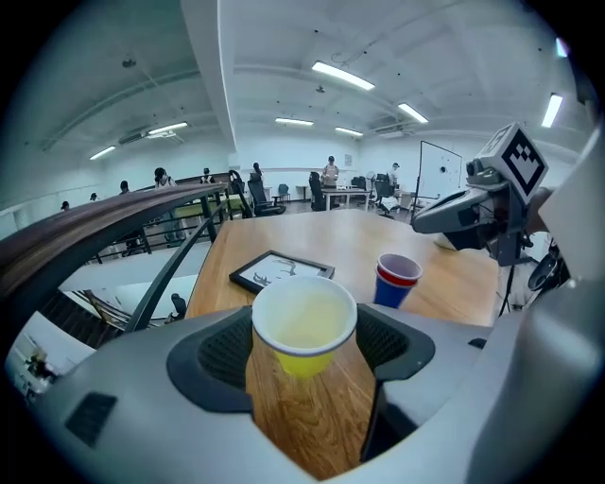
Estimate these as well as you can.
Input: I want to know how far the yellow cup @ (302, 320) is from the camera.
Output: Approx. 0.10 m
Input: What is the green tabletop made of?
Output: The tabletop is brown and looks like wood, not green.
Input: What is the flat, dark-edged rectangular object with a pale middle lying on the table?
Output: It looks like a picture frame.
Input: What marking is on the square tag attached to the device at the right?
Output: It has a black-and-white blocky pattern, like a fiducial marker.
